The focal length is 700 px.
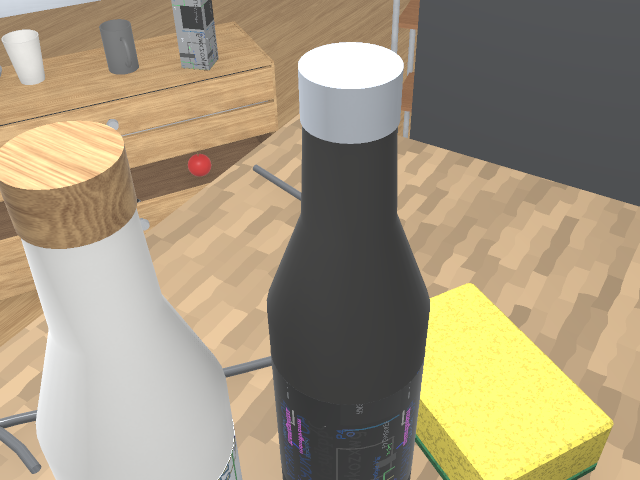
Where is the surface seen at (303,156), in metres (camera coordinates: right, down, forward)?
(-0.005, -0.025, 0.213)

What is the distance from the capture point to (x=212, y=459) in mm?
219

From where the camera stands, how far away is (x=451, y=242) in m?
0.50

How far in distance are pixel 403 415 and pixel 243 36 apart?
1696 mm

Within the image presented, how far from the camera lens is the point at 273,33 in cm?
301.5

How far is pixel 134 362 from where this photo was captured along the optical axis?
190 mm

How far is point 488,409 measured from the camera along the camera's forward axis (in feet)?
1.11

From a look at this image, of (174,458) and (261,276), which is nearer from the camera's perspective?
(174,458)

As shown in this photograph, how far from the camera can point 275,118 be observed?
1.81 metres

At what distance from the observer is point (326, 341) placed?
0.23 m

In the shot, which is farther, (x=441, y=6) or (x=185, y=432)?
(x=441, y=6)

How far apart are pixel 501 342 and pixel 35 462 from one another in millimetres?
250

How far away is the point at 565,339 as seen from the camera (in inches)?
16.67

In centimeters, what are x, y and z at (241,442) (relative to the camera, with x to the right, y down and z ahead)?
(-4.2, 10.8, 37.1)

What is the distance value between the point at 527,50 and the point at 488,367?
52.6cm

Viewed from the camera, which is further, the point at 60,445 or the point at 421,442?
the point at 421,442

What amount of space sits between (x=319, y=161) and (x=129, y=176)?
59 mm
